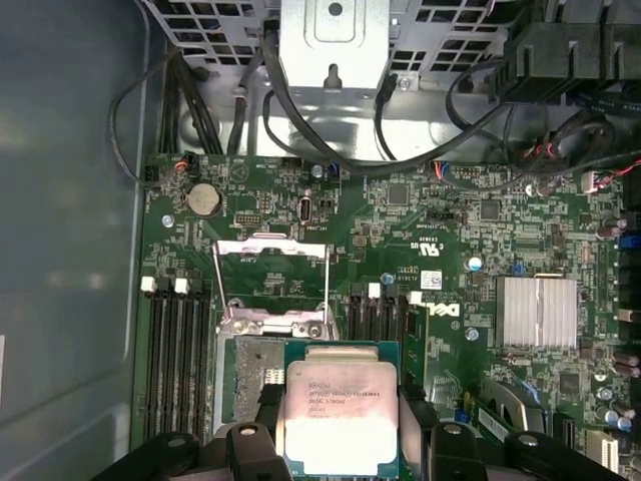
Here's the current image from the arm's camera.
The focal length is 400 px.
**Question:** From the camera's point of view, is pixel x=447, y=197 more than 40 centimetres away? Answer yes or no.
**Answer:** No

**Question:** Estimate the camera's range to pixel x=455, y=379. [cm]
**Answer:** Roughly 24.5 centimetres

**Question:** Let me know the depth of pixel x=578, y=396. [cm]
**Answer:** Roughly 24.3 centimetres

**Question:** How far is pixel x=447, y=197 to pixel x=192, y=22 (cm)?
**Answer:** Roughly 18.1 centimetres

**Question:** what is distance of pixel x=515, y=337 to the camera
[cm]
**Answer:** Roughly 23.5 centimetres

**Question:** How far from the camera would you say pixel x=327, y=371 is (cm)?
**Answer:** Roughly 15.5 centimetres

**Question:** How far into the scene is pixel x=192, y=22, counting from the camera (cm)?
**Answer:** Roughly 21.9 centimetres

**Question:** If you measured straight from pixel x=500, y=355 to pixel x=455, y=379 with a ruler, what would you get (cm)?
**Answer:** Roughly 3.2 centimetres

